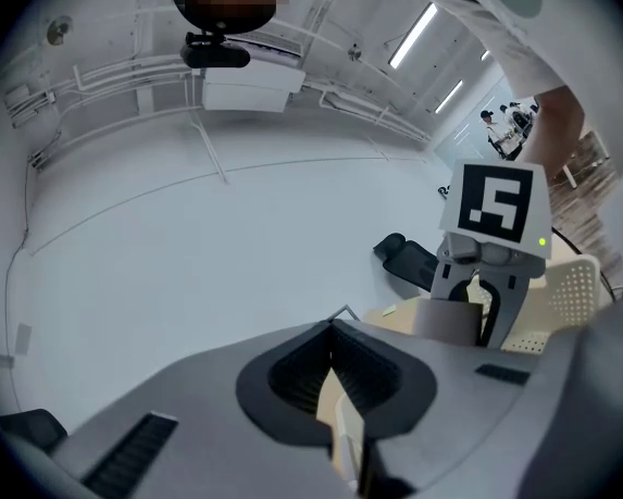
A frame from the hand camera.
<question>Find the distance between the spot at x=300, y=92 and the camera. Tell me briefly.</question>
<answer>Estimated at 61.2 in.</answer>
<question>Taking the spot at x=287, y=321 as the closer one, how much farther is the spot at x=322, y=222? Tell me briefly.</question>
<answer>Close to 14.2 in.</answer>
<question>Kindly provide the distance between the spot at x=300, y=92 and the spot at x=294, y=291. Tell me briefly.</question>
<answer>approx 89.5 in</answer>
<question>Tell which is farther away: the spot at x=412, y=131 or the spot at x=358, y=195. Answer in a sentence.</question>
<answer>The spot at x=412, y=131 is more distant.</answer>
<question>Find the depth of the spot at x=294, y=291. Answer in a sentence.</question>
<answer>The spot at x=294, y=291 sits about 35.0 in away.</answer>
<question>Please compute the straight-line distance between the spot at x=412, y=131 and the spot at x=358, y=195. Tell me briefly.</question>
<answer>Around 121.9 in.</answer>
